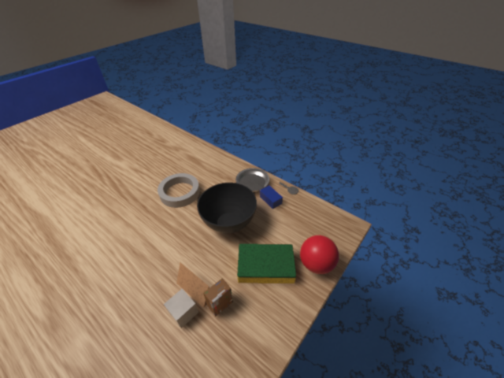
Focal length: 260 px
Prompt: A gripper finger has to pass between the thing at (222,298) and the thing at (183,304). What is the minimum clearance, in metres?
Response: 0.018

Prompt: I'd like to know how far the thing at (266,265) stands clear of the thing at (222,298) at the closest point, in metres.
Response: 0.031

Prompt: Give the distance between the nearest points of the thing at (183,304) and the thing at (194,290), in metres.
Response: 0.007

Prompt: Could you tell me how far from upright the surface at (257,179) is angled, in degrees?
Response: 90

